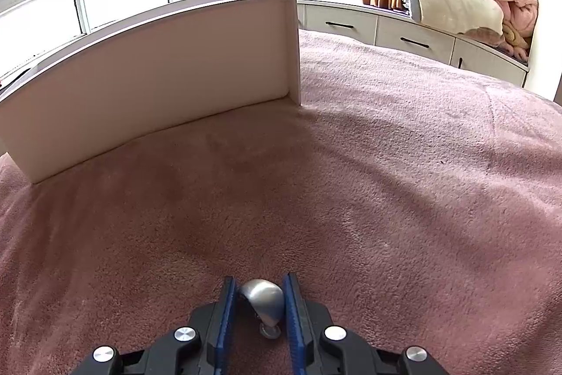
- In camera-relative terms, what left/right, up/down and forward/back movement carries the white open box at (157, 85) to the position of the smooth silver drop-shaped earring at (264, 305)? Give it in millimeters.
- right: 84 mm, down: 138 mm, back: 79 mm
- Quick one: the smooth silver drop-shaped earring narrower than 30 mm?
- yes
